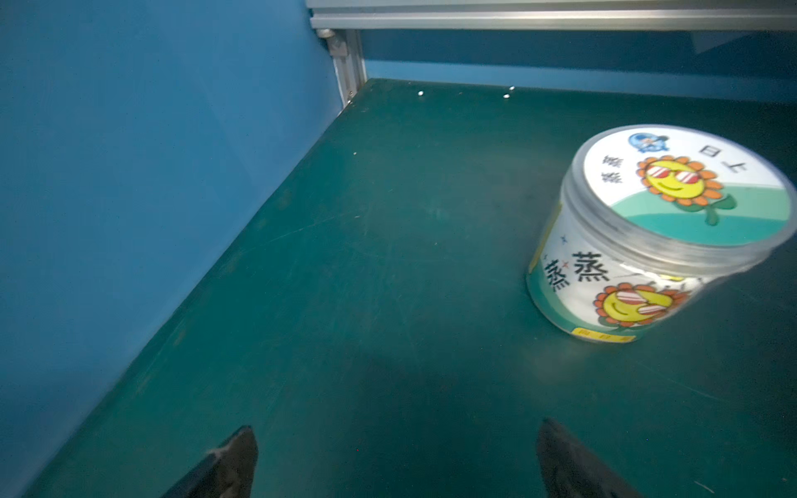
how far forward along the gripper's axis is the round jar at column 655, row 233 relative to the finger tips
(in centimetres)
roughly 4.0 cm
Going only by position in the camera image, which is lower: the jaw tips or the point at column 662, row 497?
the point at column 662, row 497
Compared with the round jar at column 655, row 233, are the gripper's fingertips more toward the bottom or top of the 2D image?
bottom
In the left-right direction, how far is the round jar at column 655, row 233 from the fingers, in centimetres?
right 10.2 cm
